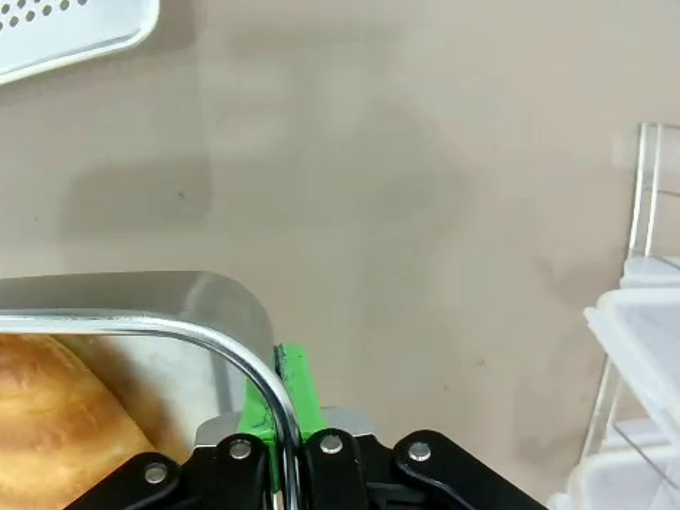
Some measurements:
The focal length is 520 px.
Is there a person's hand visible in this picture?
No, none is visible.
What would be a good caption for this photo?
A gripper with green fingertips holds the rim of a metal tray with golden-brown bread in it.
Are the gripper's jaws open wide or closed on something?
Closed on a metal rim.
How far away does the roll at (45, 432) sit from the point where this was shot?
0.16 meters
